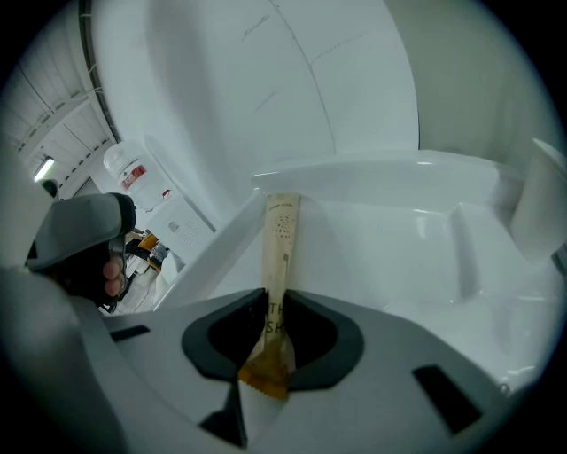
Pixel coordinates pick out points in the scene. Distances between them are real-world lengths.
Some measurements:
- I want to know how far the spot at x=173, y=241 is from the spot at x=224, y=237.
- about 78.9 centimeters
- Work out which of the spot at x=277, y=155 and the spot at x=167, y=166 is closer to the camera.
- the spot at x=277, y=155
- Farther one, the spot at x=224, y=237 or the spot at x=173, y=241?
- the spot at x=173, y=241
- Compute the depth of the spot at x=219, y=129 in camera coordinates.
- about 21.4 centimeters
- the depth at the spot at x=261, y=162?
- about 22.8 centimeters
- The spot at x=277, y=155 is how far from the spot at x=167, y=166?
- about 73.3 centimeters
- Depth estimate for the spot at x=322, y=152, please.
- about 15.6 centimeters
